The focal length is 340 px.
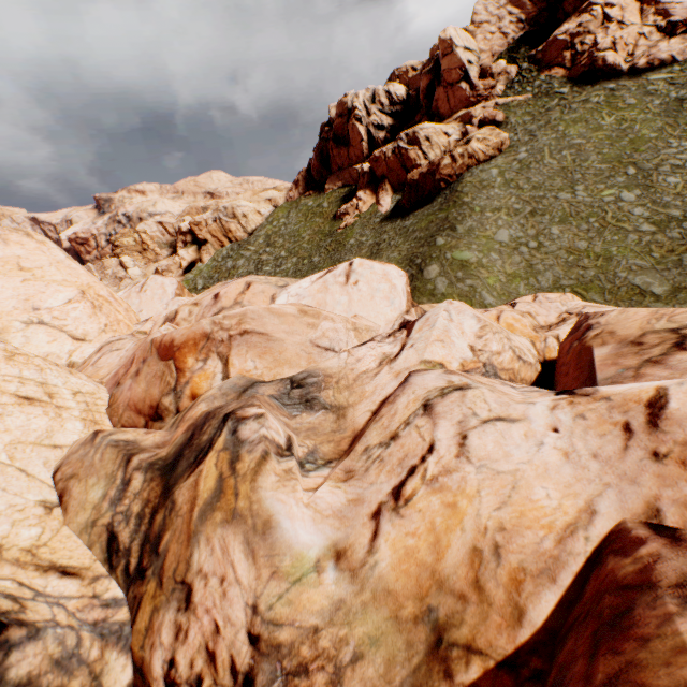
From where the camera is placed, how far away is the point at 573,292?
22172 mm

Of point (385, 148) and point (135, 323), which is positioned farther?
point (385, 148)

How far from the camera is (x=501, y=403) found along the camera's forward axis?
6.47 meters

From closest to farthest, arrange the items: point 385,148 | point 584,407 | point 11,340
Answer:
point 584,407 → point 11,340 → point 385,148

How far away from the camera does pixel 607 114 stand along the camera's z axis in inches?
1242

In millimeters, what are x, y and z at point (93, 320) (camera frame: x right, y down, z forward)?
(-12703, -1175, 17484)

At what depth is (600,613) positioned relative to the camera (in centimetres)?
348

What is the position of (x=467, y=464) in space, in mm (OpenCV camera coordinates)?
(2053, 2000, 5688)

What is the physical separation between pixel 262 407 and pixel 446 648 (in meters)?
4.72

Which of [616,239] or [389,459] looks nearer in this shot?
[389,459]

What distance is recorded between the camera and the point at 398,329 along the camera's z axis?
36.9ft

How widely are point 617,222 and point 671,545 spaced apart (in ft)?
90.8

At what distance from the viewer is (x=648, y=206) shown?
78.2ft

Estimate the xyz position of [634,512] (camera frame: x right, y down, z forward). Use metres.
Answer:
(3.82, 2.22, 4.51)

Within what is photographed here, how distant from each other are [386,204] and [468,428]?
3961 cm

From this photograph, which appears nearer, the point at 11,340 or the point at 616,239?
the point at 11,340

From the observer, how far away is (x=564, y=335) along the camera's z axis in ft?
47.6

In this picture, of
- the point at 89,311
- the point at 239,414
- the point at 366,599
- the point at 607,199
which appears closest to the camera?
the point at 366,599

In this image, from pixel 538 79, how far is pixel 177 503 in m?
51.8

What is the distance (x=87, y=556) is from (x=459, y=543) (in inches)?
282

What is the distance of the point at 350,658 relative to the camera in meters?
4.68

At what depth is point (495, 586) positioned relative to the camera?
4.39 m

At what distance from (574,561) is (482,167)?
118 ft
